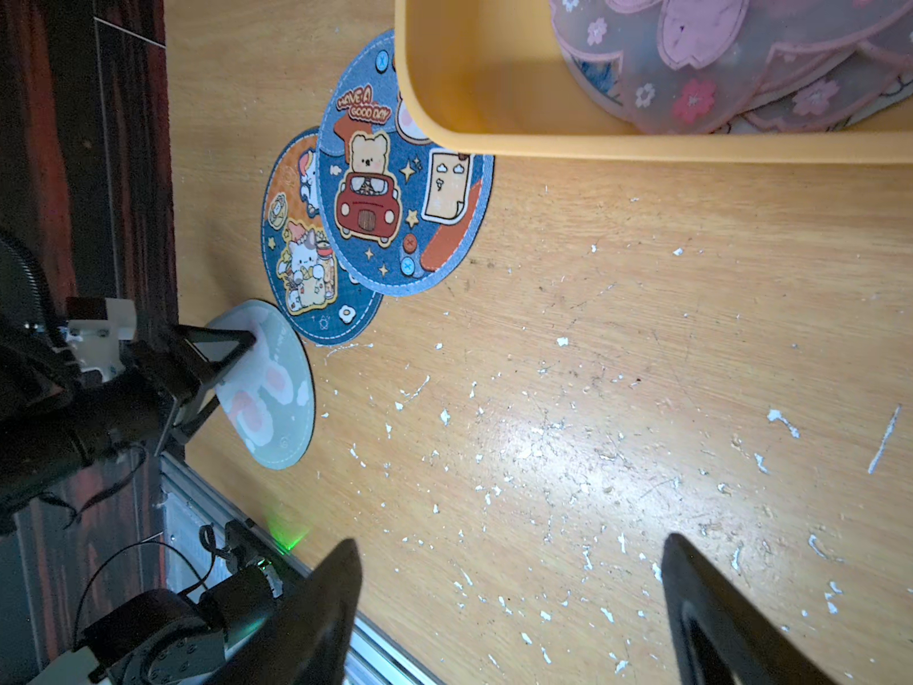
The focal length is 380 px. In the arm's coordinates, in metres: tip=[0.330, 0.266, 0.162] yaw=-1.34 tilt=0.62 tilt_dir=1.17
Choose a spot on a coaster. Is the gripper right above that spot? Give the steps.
Coaster: at (406, 193)
Where the gripper would land: (629, 406)
Gap right in the image ≈ -0.168 m
Gap up in the image ≈ 0.130 m
Image right, in the arm's axes = (cos(yaw), sin(yaw)) = (cos(-1.34), sin(-1.34)) = (0.229, -0.973)
Image up, in the arm's axes = (-sin(yaw), cos(yaw)) = (0.973, 0.229)
Move = gap right × image right + gap up × image up = -0.168 × (0.229, -0.973) + 0.130 × (0.973, 0.229) = (0.088, 0.193) m
Target = tip + move = (0.330, 0.266) + (0.088, 0.193) = (0.418, 0.459) m
Distance to move = √(0.088² + 0.193²) = 0.212 m
Lined up (within 0.02 m)? 0.212 ≥ 0.02, so no
